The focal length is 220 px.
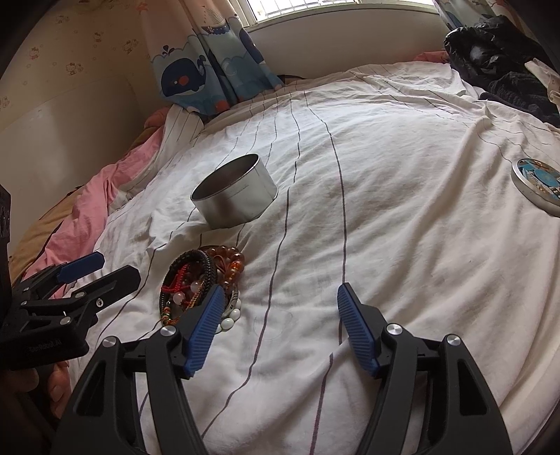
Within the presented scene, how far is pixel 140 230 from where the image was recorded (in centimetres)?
29.9

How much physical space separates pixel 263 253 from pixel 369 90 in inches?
26.12

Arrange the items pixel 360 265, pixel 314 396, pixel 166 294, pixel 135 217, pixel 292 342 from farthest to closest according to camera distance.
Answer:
pixel 135 217, pixel 166 294, pixel 360 265, pixel 292 342, pixel 314 396

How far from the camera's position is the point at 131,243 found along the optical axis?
287mm

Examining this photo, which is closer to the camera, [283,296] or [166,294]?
[283,296]

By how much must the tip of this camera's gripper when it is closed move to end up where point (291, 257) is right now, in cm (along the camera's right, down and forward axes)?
(0.7, -1.9, 3.9)

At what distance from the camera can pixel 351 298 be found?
3.94 inches

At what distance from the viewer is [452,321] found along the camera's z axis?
7.8 centimetres

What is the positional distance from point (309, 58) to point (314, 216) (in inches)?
40.26

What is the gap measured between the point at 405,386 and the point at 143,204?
0.488 metres

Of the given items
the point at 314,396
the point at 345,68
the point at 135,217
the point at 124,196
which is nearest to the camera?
the point at 314,396

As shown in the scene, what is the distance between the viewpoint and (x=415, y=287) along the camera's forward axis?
10.7 centimetres

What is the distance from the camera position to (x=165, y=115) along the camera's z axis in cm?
72.6

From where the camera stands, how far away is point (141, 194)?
0.523 meters

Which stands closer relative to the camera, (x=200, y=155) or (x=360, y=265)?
(x=360, y=265)

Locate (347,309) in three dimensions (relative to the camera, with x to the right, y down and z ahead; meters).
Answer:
(0.033, 0.038, 0.101)

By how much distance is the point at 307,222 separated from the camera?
18.4 centimetres

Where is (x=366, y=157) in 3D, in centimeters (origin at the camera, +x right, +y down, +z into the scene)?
(9.5, -8.6, 21.5)

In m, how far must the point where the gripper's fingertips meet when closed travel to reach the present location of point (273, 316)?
0.022

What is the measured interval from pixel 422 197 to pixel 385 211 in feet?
0.125

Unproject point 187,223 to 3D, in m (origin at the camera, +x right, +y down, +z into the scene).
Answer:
(-0.126, -0.016, 0.269)

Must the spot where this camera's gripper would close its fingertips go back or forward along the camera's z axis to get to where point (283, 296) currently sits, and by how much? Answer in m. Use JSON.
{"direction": "forward", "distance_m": 0.019}

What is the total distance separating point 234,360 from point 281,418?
2.22 inches

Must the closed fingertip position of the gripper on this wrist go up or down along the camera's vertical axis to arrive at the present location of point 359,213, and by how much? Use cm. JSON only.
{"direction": "up", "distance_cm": 5.4}

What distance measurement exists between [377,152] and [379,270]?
15.3cm

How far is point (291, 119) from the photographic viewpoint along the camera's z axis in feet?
1.719

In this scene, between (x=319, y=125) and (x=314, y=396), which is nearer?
(x=314, y=396)
